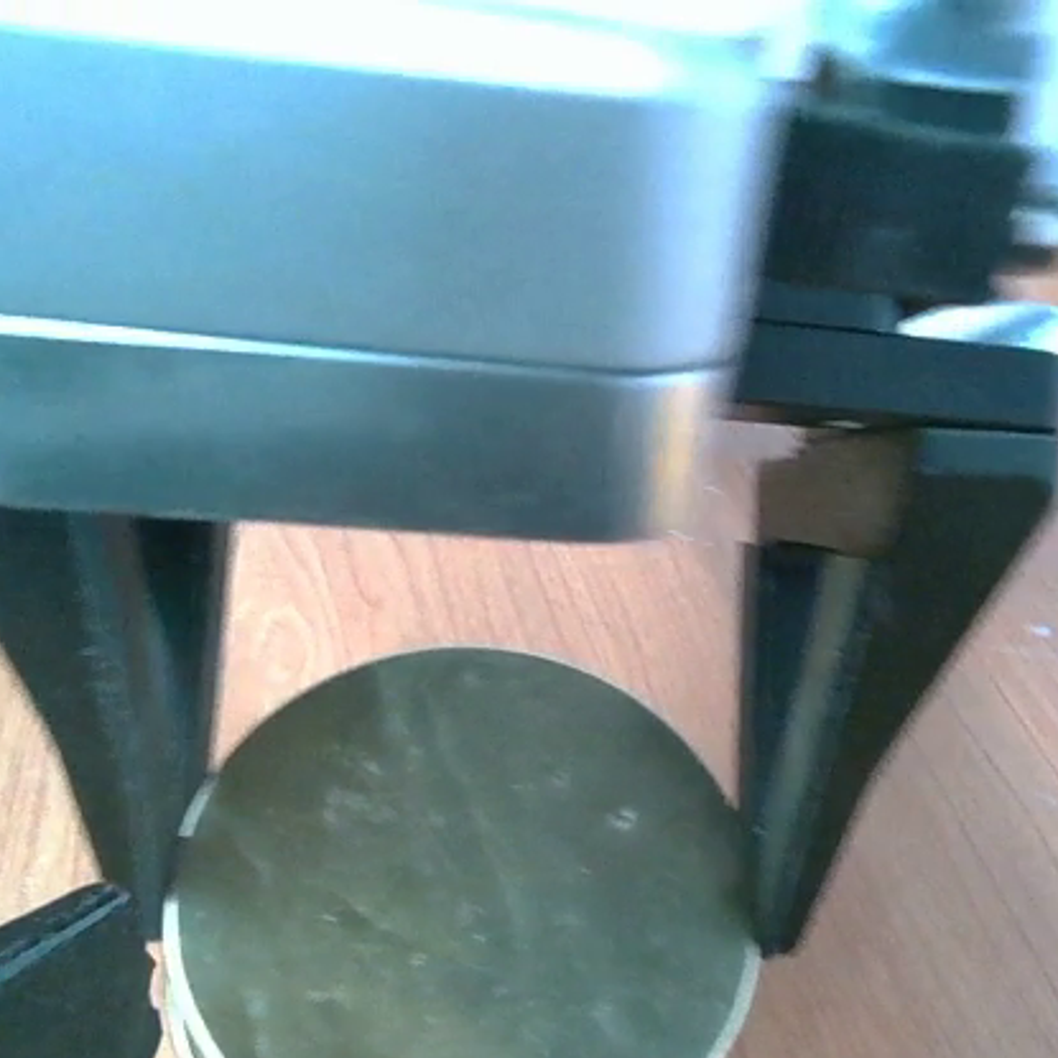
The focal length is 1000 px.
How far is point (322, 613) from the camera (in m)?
0.273
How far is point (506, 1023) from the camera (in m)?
0.126
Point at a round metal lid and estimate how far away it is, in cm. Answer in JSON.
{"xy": [460, 949], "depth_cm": 13.2}
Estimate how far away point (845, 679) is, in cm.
12.4
